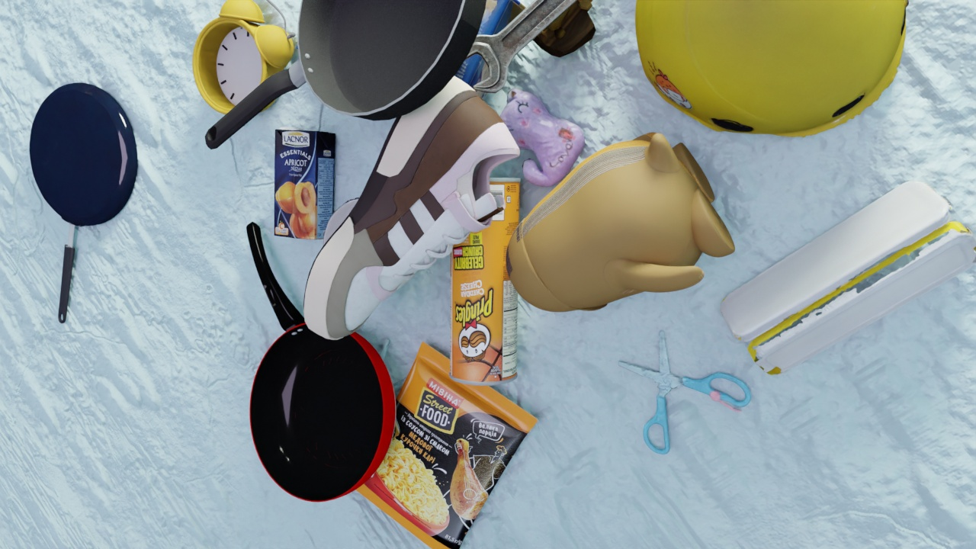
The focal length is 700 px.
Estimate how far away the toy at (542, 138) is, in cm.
73.2
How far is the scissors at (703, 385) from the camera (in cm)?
72.6
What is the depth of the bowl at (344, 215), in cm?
80.0
